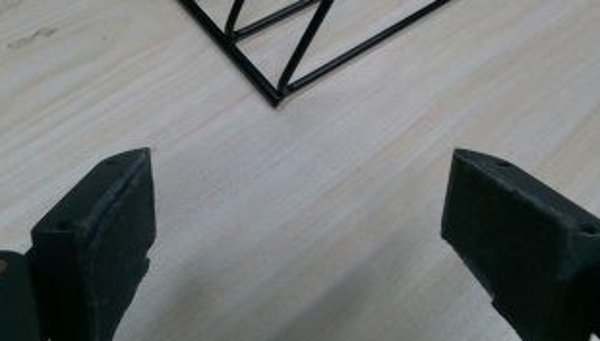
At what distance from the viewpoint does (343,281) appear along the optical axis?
12.9 centimetres

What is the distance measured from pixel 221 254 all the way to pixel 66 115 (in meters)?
0.076

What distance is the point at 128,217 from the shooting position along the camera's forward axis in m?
0.078

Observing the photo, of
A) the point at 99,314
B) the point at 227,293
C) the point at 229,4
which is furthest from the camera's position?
the point at 229,4

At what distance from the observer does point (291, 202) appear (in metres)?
0.138

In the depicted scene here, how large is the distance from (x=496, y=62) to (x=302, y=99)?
8.3 cm

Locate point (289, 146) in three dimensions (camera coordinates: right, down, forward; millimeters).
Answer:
(-4, -9, 147)

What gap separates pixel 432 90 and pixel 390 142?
3.1 centimetres

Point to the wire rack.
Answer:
(279, 33)

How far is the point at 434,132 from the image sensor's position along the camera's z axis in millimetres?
157

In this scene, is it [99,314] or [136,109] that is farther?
[136,109]

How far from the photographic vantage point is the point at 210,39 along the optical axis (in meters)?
0.164

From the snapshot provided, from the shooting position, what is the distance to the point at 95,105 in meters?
0.145

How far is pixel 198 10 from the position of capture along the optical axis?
0.546ft

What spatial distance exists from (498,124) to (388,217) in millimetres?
59

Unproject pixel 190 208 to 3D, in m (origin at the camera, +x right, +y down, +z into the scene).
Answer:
(-0.035, 0.012, 0.133)

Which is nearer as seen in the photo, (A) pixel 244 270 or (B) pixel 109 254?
(B) pixel 109 254

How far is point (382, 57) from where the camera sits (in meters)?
0.170
